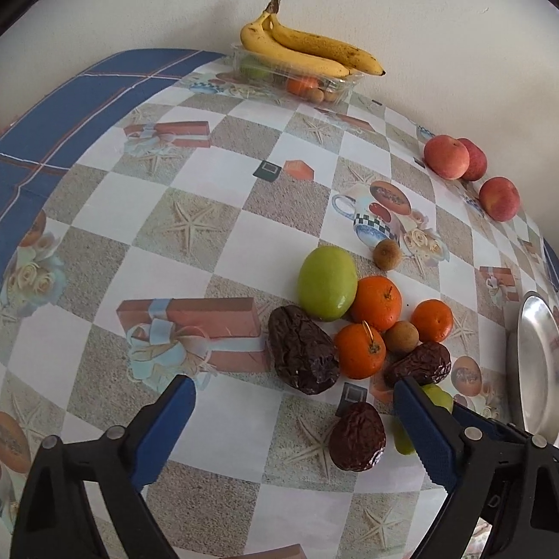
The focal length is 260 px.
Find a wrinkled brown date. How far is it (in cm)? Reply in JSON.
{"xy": [303, 350], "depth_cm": 14.2}
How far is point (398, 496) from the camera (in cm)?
15.1
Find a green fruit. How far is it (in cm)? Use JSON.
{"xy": [327, 280], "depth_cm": 15.7}
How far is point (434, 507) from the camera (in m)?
0.15
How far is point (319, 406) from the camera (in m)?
0.16
